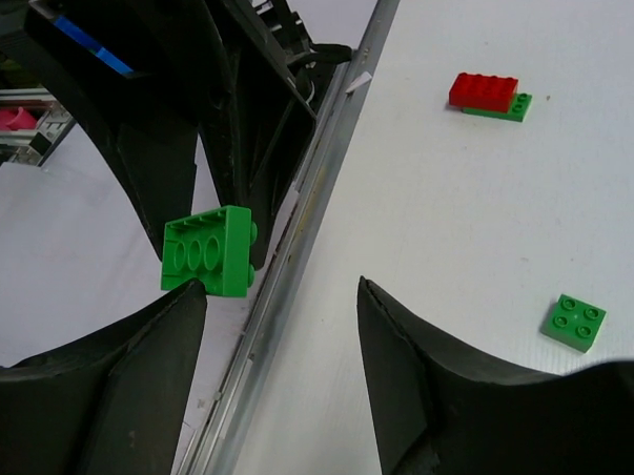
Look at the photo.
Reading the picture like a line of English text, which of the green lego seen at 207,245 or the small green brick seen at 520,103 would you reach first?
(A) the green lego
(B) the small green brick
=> A
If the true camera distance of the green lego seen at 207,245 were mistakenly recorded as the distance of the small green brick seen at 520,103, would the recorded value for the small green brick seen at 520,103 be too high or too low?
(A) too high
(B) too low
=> B
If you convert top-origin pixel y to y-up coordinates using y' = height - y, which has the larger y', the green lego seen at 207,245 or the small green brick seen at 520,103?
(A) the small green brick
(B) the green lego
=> A
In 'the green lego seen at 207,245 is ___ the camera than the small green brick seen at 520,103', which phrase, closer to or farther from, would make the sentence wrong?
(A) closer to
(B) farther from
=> B
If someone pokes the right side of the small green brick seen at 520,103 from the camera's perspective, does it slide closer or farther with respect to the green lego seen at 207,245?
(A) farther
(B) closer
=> B
